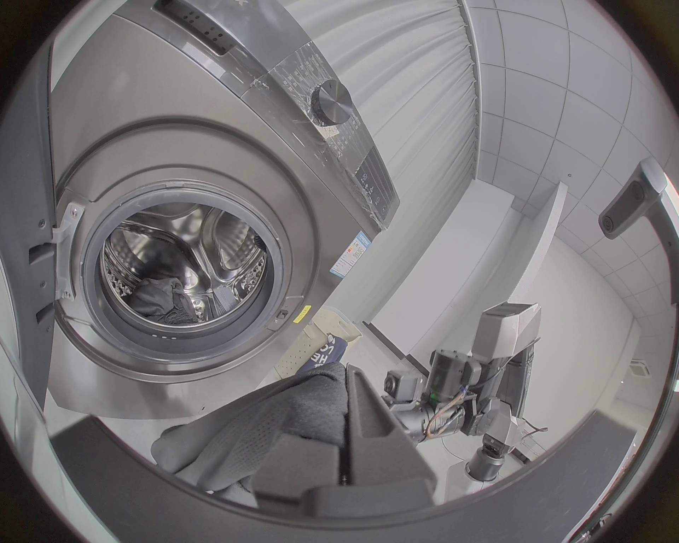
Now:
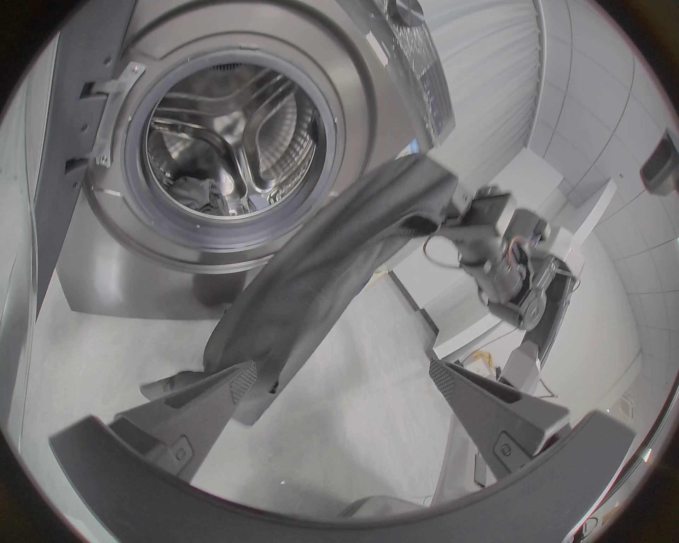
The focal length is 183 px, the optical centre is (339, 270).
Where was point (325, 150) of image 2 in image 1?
[273, 265]
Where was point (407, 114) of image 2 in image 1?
[349, 212]
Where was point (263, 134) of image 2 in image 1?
[221, 228]
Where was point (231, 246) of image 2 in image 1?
[195, 359]
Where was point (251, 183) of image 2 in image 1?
[214, 275]
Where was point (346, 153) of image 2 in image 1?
[294, 262]
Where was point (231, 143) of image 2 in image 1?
[190, 241]
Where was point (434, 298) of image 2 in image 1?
[418, 340]
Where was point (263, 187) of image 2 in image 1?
[226, 277]
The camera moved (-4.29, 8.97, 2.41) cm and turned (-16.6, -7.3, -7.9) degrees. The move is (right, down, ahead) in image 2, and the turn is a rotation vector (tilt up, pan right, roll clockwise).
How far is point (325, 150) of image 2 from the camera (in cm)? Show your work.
In image 1: (273, 265)
Lens distortion: too large to triangulate
Depth by eye ~ 26.2 cm
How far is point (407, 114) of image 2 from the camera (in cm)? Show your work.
In image 1: (349, 212)
Lens distortion: too large to triangulate
Depth by eye ~ 24.9 cm
